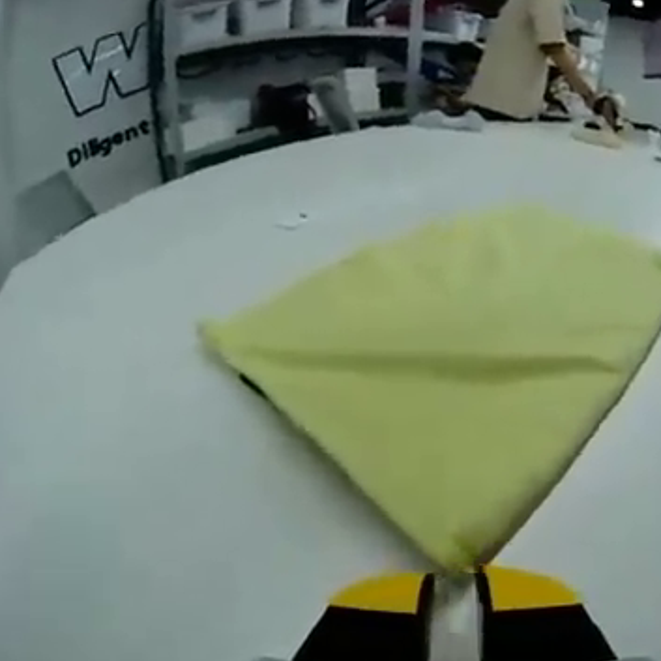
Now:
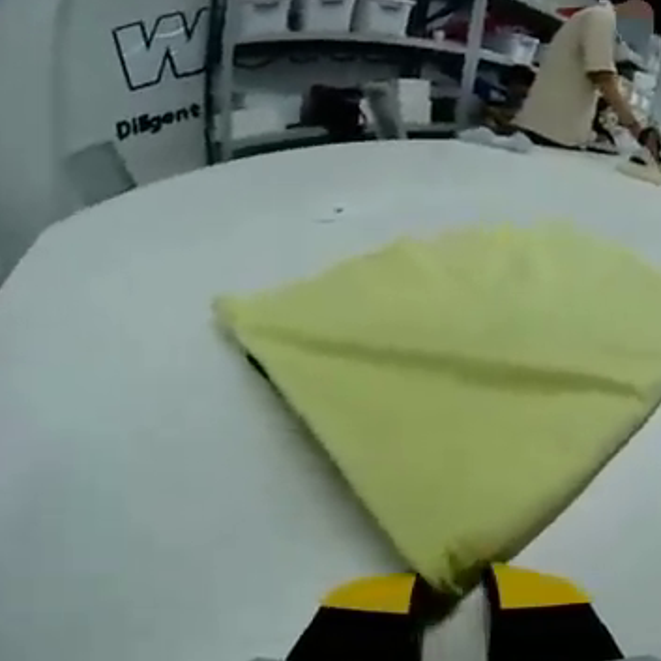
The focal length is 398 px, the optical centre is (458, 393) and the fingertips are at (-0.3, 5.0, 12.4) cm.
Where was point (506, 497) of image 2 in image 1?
[498, 483]
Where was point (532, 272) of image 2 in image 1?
[500, 260]
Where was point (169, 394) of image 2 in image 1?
[168, 424]
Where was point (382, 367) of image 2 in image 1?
[372, 374]
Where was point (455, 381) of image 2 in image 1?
[442, 379]
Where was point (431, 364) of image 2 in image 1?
[417, 365]
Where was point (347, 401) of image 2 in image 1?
[342, 410]
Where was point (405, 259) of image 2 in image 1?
[375, 262]
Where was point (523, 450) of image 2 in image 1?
[510, 439]
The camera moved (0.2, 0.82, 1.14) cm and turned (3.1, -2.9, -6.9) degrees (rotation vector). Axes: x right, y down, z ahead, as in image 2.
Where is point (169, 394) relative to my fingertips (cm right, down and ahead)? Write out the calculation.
Match in image 1: (168, 424)
Lens distortion: too large to triangulate
Depth by eye ≈ 16.8 cm
Right of the camera ≈ -15.1 cm
Down from the camera ≈ 0.1 cm
From the fingertips = (right, down, depth) − fingertips = (-15.1, 0.1, 16.8) − (-0.3, 5.0, 12.4) = (-14.8, -4.9, 4.4) cm
If I closed now, would that point be between the fingertips? no
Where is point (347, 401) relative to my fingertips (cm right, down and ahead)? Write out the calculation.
Match in image 1: (342, 410)
Lens distortion: small
Corrected for the turn = (342, 410) rotated by (-3.1, 2.9, 6.9) degrees = (361, 418)
Parallax in y = 418 − 401 = 17 px
Pixels from centre = 418 − 393 = 25 px
Depth = (focal length × move down − pixels from centre × move ahead) / parallax = (398 × 0.82 − 25 × 1.14) / 17 = (326.36 − 28.5) / 17 = 297.86 / 17 = 17.5 cm
Right of the camera = (x − centre x) × depth / focal length = (347 − 458) × 17.5 / 398 = -4.9 cm
Down from the camera = (y − centre y) × depth / focal length = (401 − 393) × 17.5 / 398 = 0.4 cm
From the fingertips = (right, down, depth) − fingertips = (-4.9, 0.4, 17.5) − (-0.3, 5.0, 12.4) = (-4.6, -4.6, 5.1) cm
If I closed now, would that point be between the fingertips? no
